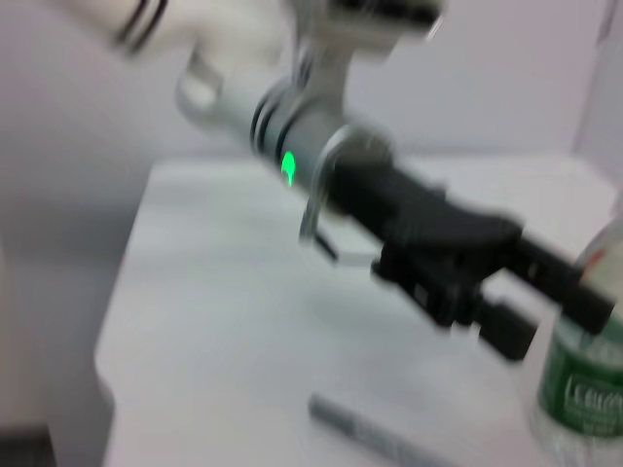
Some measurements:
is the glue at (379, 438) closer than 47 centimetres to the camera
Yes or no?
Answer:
yes
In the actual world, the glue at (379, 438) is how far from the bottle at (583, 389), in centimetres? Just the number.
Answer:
12.4
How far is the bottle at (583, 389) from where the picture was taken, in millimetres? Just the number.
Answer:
345
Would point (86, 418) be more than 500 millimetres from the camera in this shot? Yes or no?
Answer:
yes
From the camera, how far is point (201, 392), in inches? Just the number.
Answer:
16.0
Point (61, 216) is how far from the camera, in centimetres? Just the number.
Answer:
83.5
